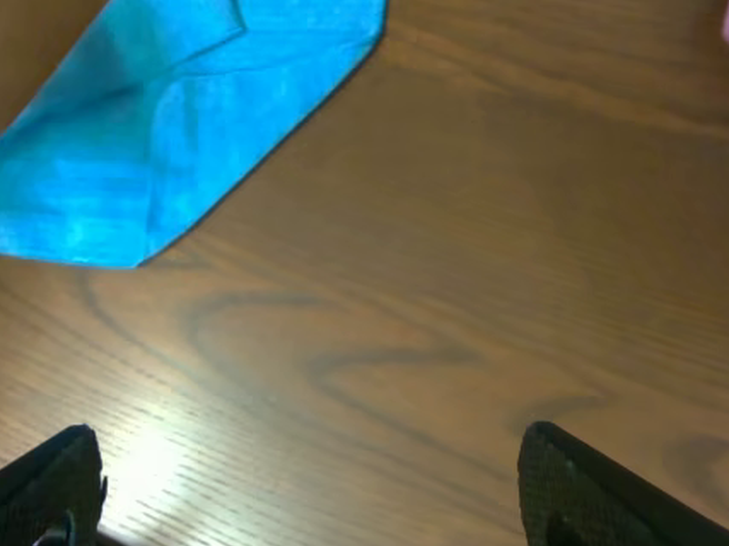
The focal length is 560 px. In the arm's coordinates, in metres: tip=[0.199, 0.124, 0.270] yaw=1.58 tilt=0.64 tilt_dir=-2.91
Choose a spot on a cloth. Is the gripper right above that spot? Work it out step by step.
Cloth: pixel (226, 41)
Going straight down, the gripper lands at: (373, 395)
Error right in the image ≈ -0.107 m
Error up in the image ≈ 0.262 m
Image right, in the arm's axes = (cos(yaw), sin(yaw)) = (cos(1.58), sin(1.58)) = (-0.009, 1.000)
Image up, in the arm's axes = (-sin(yaw), cos(yaw)) = (-1.000, -0.009)
Move = error right × image right + error up × image up = -0.107 × (-0.009, 1.000) + 0.262 × (-1.000, -0.009) = (-0.261, -0.109) m
Target = tip + move = (0.199, 0.124) + (-0.261, -0.109) = (-0.062, 0.015) m
Distance to move = √((-0.261)² + (-0.109)²) = 0.283 m
Lined up (within 0.02 m)? 0.283 ≥ 0.02, so no
